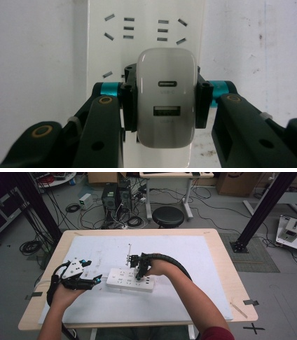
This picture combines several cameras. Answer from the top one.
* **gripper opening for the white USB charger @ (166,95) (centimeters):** 2.4
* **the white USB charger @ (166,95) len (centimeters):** 4.4
